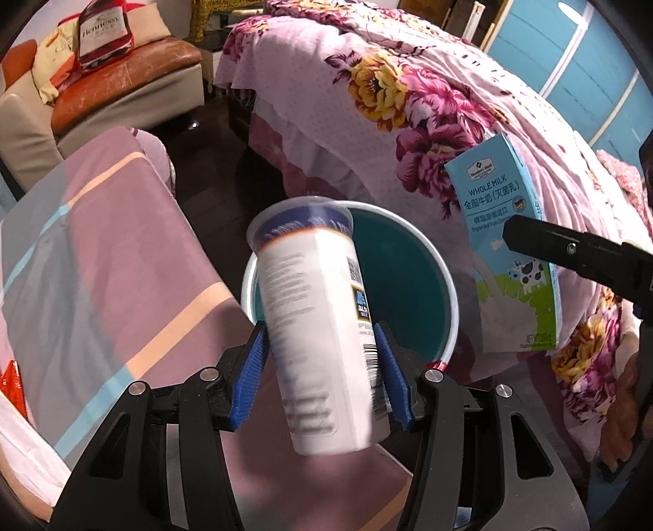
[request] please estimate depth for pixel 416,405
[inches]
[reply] 2.6
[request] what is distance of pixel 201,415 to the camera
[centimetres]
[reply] 5.5
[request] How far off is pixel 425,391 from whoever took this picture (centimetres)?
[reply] 7.1
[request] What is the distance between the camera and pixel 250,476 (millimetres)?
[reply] 116
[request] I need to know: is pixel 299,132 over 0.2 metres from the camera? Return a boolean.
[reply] True
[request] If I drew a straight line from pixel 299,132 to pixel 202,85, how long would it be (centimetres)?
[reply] 72.4
